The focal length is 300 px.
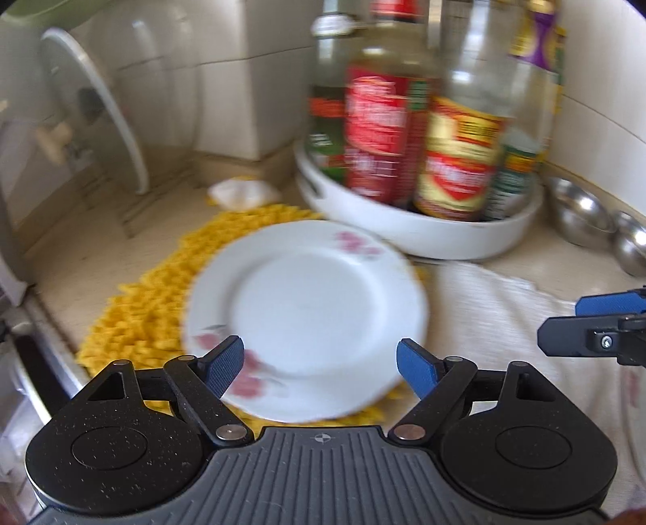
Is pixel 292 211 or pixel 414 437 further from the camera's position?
pixel 292 211

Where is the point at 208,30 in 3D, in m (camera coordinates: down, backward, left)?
(-0.249, -0.219, 0.116)

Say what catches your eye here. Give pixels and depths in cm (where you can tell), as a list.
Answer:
- yellow shaggy mat [141, 307]: 21.2 cm
- glass lid [93, 109]
- round white tray [424, 238]: 23.9 cm

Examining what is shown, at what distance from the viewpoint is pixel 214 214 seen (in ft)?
1.072

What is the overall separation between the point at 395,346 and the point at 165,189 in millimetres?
313

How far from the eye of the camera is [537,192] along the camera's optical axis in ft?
0.859

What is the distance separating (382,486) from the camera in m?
0.044

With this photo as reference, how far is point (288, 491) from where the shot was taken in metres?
0.043

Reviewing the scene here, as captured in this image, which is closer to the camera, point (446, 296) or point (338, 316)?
point (338, 316)

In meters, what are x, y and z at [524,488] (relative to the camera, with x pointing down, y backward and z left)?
(0.041, -0.036, -0.039)

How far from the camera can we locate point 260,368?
185 millimetres

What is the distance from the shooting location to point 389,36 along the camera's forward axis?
0.484ft

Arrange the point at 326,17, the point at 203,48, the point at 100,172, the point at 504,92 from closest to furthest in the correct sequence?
the point at 504,92 → the point at 326,17 → the point at 203,48 → the point at 100,172

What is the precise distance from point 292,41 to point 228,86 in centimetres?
9.6

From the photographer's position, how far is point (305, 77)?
1.078 feet

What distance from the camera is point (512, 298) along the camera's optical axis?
230mm

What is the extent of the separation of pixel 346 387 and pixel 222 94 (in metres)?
0.312

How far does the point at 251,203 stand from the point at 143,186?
0.441ft
